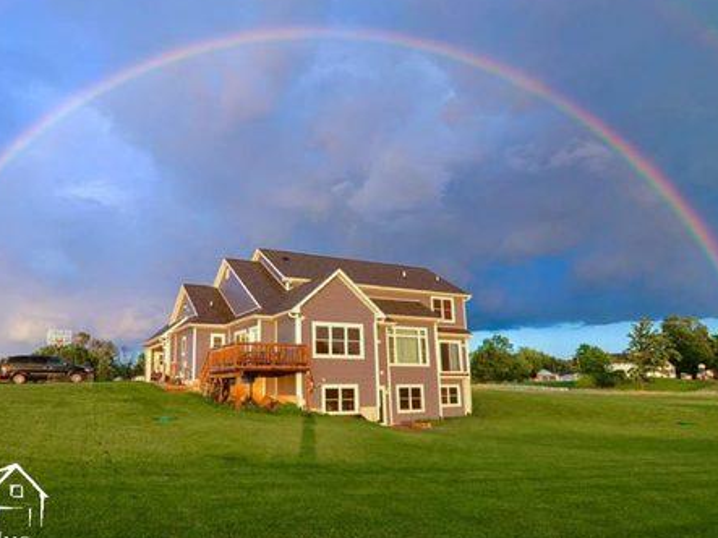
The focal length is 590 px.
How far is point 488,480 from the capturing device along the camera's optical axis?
41.7 feet

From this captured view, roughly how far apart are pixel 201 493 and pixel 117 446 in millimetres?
4747

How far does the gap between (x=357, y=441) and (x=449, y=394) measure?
19727mm

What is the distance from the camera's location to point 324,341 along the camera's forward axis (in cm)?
2806

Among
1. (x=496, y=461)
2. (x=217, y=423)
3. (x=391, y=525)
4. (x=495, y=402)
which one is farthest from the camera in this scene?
(x=495, y=402)

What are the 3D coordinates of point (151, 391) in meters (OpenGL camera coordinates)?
(-10.16, -6.03, -27.93)

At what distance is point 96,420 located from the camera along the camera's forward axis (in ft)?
58.2

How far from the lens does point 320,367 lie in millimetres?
27540

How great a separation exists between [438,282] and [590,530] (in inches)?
1224

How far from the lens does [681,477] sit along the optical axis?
14.6 meters

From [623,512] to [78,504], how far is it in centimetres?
891

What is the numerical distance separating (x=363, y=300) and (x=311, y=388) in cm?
534

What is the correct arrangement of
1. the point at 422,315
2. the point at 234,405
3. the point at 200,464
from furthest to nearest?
the point at 422,315 > the point at 234,405 > the point at 200,464

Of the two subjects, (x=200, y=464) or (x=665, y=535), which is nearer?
(x=665, y=535)

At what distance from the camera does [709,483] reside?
13.9 metres

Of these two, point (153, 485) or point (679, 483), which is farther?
point (679, 483)

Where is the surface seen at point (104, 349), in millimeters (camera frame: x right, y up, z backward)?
(-33910, -10794, -75588)

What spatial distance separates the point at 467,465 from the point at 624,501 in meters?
3.98

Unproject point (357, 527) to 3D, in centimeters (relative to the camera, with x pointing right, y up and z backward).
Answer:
(-3, -375, -849)

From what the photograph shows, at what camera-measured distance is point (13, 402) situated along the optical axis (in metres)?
20.6

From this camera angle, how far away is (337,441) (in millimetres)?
17369

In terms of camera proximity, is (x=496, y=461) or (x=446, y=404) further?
(x=446, y=404)

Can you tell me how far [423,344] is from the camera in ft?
109
